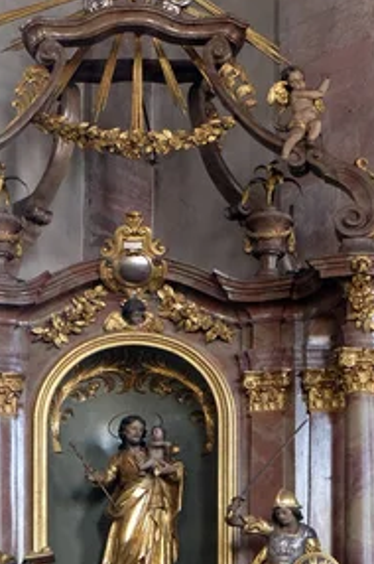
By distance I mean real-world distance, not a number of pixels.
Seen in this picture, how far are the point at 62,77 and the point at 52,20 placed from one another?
15.8 inches

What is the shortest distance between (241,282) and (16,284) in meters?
1.54

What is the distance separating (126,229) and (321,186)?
205 centimetres

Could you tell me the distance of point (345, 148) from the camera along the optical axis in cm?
1457

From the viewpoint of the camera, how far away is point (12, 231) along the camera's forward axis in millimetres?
13387

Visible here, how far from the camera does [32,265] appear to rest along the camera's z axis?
49.2 feet

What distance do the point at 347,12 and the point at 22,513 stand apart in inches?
184

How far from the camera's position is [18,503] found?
13049mm

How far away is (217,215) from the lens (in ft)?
50.6

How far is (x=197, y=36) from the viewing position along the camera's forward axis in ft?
43.5

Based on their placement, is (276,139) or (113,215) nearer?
(276,139)

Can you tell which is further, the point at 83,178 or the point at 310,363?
the point at 83,178

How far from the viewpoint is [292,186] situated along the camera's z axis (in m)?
15.0

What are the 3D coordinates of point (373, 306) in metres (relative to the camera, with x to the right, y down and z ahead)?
(1.23, 0.16, 12.69)

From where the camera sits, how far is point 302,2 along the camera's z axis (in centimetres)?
1525

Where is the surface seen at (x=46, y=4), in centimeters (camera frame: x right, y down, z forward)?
(-100, -195, 1361)

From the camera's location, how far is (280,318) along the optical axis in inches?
524

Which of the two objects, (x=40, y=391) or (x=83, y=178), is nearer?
(x=40, y=391)

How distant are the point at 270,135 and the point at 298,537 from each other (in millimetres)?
2780

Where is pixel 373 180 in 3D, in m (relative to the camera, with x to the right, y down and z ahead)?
(1.25, -0.68, 12.94)

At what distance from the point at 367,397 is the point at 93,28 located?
314 centimetres
